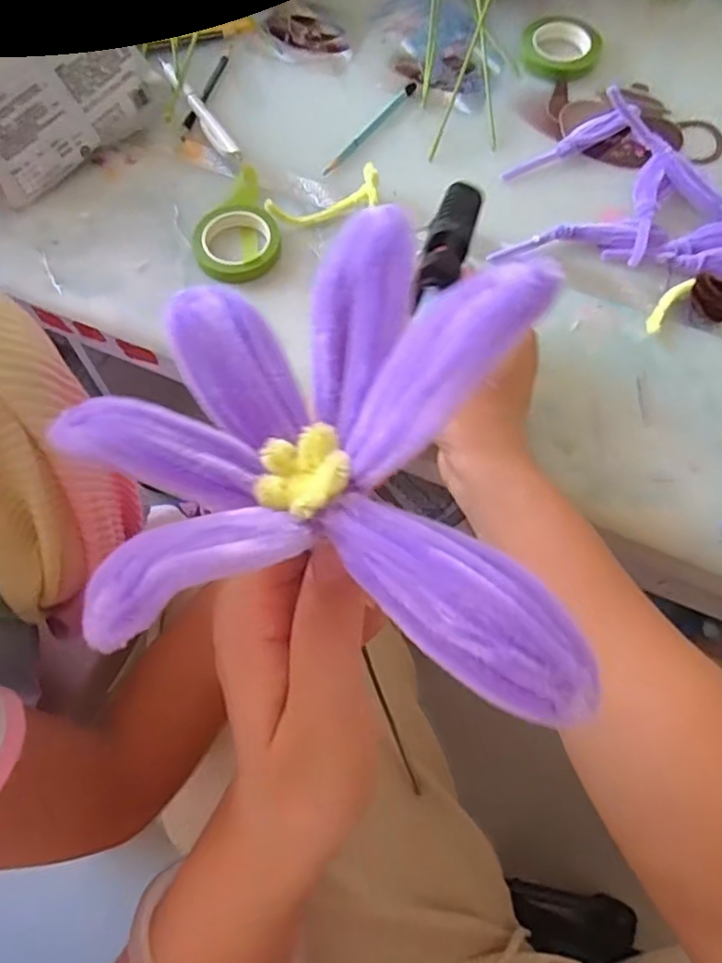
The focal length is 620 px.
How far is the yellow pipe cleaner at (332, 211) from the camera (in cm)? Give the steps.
Opposite edges: (271, 216), (379, 175)
Physical size across the view ≈ 8.5 cm
Apparent size = √((379 − 271)² + (216 − 175)²) = 116 px
Distance = focal length × physical size ÷ apparent size = 620 × 8.5 ÷ 116 = 45.4 cm
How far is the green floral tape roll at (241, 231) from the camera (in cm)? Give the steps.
Opposite edges: (258, 182), (195, 261)
Physical size across the view ≈ 7.4 cm
Apparent size = √((258 − 195)² + (261 − 182)²) = 101 px
Distance = focal length × physical size ÷ apparent size = 620 × 7.4 ÷ 101 = 45.4 cm
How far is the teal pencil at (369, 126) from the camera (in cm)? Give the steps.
Opposite edges: (325, 175), (417, 82)
Physical size across the view ≈ 10.6 cm
Apparent size = √((417 − 325)² + (175 − 82)²) = 131 px
Distance = focal length × physical size ÷ apparent size = 620 × 10.6 ÷ 131 = 50.2 cm
